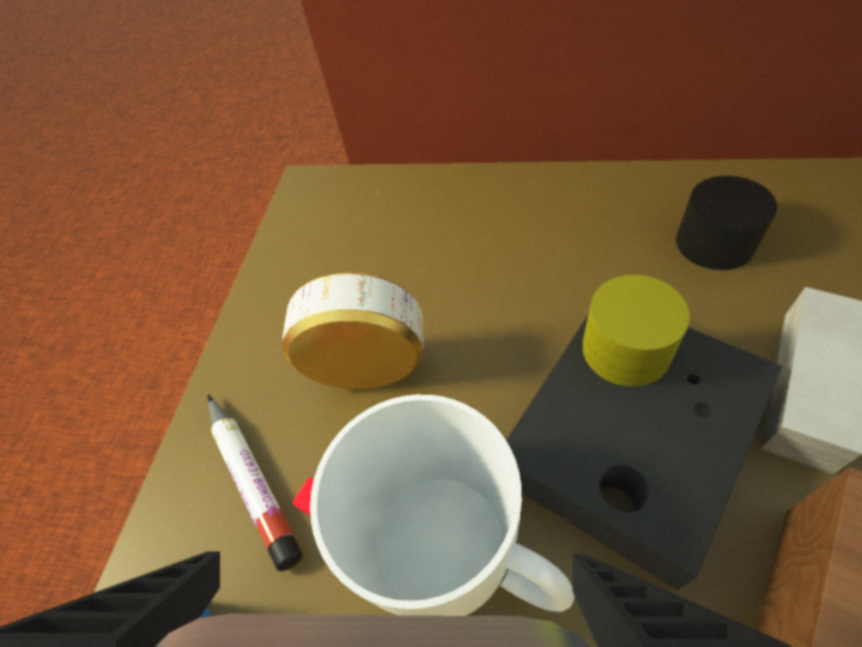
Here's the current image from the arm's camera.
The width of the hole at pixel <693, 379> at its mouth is 0.7 centimeters.
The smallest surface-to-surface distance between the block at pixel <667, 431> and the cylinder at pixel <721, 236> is 8.3 centimeters.
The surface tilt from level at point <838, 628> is 0°.
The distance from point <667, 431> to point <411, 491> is 14.5 centimeters.
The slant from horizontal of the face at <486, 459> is 87°.
